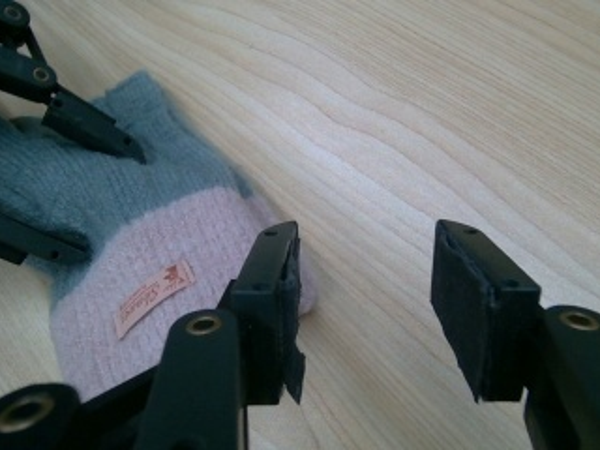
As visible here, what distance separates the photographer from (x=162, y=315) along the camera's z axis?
0.478 feet

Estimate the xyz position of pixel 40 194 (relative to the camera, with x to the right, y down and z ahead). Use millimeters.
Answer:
(-111, -13, 184)

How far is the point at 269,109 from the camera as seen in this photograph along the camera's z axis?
0.21 metres

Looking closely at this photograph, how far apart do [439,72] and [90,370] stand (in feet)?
0.66

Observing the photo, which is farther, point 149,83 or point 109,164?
point 149,83

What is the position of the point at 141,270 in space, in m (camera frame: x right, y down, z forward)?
(-0.061, 0.018, 0.164)

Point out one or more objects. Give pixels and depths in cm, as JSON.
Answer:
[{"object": "pink cuff", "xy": [152, 300], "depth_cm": 15.1}]

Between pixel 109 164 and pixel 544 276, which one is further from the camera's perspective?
pixel 109 164

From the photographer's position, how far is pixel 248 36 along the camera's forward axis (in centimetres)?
23.0

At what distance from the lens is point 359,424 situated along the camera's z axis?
145 mm

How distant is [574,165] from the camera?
0.17m

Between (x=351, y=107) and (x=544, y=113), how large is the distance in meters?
0.09

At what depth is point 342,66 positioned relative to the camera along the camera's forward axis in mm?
212

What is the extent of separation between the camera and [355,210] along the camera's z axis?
17.8 centimetres

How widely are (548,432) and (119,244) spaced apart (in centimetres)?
16.1

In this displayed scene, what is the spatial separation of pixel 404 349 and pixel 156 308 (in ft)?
0.30

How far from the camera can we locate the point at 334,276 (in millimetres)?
168

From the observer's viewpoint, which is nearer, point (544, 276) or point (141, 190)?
point (544, 276)
